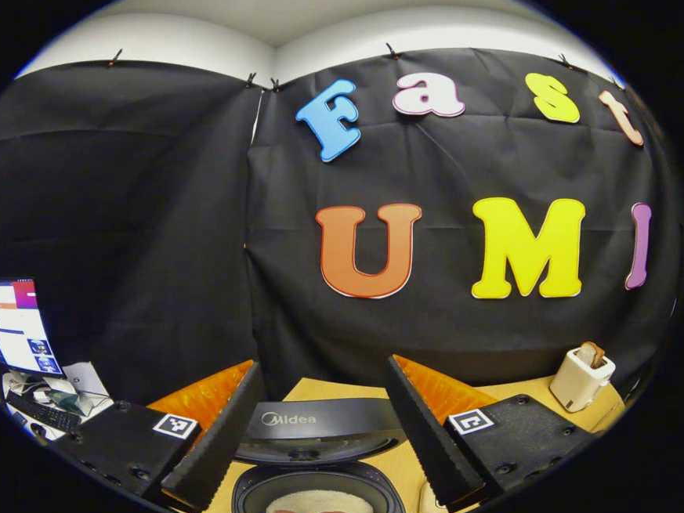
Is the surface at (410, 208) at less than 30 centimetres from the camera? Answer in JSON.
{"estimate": false}
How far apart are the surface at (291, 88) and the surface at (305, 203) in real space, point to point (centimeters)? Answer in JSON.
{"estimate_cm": 57.3}
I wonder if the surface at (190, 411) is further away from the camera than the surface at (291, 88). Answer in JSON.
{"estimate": false}
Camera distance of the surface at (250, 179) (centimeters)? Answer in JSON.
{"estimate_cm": 80.7}
